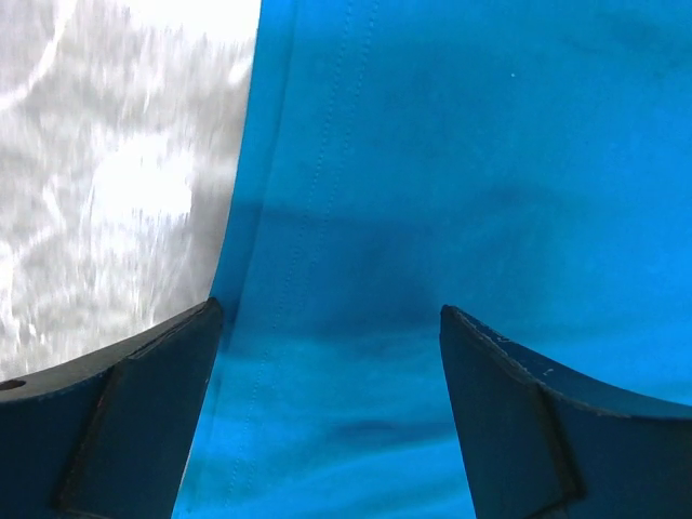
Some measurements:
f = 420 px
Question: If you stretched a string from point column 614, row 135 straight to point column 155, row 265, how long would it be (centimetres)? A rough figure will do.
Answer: Around 16 centimetres

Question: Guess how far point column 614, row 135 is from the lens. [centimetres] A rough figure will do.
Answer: Around 14 centimetres

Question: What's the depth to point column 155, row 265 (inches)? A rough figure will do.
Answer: Around 6 inches

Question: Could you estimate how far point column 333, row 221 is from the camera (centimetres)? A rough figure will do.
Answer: Around 14 centimetres

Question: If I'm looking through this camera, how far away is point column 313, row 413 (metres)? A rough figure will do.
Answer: Around 0.17 metres

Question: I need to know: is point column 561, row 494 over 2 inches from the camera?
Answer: Yep

